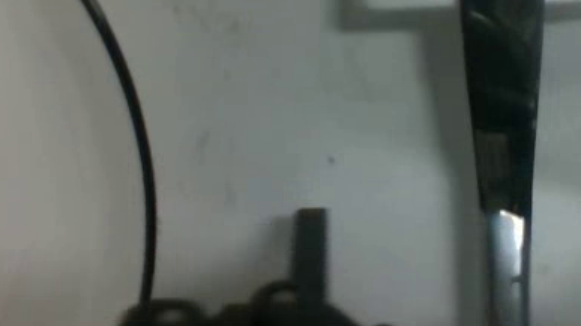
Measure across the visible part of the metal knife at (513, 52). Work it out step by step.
True size ≈ 1.6 cm
Edges: (464, 51), (541, 53)
Size in the image = √((541 − 464)² + (53 − 51)²) = 77 px
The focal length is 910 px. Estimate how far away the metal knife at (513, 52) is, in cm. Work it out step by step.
Distance from the camera = focal length × true size ÷ size in the image = 910 × 1.6 ÷ 77 = 18.9 cm
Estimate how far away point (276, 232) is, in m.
0.211
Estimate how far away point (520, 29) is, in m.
0.187
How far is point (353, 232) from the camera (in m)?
0.212
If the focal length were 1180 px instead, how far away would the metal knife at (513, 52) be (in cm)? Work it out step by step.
Distance from the camera = focal length × true size ÷ size in the image = 1180 × 1.6 ÷ 77 = 24.5 cm
